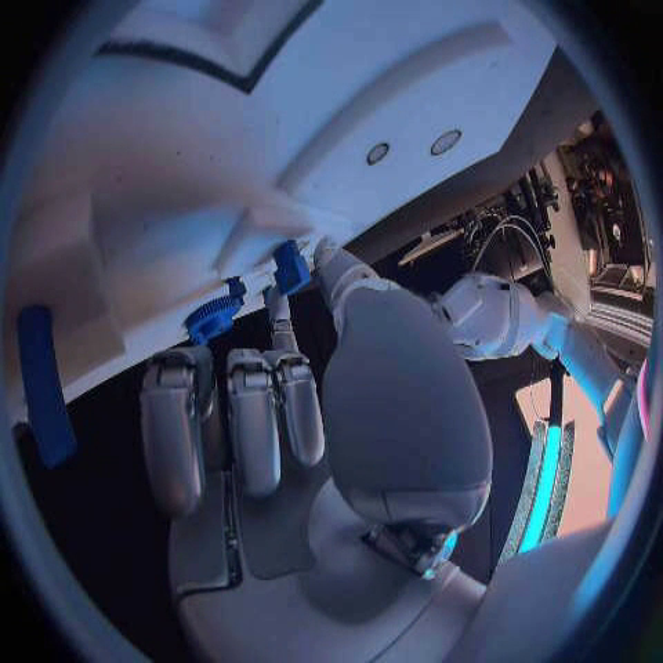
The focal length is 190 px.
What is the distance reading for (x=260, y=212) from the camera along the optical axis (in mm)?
83

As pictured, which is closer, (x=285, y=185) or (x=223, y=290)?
(x=285, y=185)

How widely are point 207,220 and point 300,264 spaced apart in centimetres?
5.9

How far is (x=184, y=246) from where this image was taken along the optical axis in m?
0.072

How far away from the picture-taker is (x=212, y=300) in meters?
0.155

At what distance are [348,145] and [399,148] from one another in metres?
0.033

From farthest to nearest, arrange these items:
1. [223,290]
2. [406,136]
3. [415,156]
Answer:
[223,290] > [415,156] > [406,136]

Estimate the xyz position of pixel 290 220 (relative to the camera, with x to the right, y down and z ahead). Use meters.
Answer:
(-0.021, -0.051, 0.101)

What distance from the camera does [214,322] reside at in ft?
0.556

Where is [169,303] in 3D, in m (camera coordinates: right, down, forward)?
(-0.113, -0.015, 0.106)

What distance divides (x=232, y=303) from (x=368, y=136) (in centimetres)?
16.2

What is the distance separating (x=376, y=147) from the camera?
0.220ft

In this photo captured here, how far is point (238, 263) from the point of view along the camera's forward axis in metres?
0.108

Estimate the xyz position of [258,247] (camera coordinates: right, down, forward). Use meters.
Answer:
(-0.042, -0.040, 0.107)

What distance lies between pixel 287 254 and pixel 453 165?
0.155 meters

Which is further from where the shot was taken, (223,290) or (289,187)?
(223,290)

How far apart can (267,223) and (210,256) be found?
0.039 meters

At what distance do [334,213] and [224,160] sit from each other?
0.272ft

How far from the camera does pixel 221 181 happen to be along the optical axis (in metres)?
0.056

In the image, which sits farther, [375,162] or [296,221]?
[296,221]

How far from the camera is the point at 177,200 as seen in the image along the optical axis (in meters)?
0.049

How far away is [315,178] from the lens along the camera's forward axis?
0.073 meters

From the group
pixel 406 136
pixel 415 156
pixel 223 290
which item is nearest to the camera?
pixel 406 136
